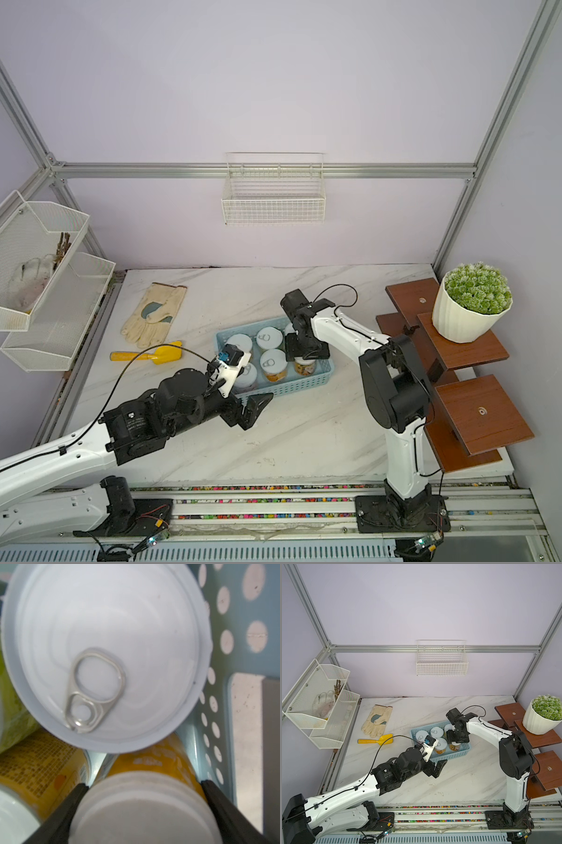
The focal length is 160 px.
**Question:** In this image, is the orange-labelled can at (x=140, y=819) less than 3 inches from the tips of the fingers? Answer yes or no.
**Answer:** Yes.

